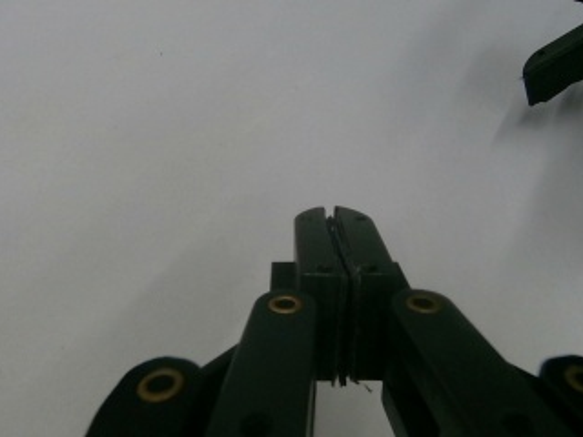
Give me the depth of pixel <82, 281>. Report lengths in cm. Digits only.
14.6

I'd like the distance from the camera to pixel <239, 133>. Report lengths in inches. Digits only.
7.3

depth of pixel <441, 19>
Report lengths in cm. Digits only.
24.1

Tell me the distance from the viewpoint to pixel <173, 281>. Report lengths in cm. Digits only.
14.8

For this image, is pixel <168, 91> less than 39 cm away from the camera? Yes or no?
Yes.

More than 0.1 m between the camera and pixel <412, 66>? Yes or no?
Yes.

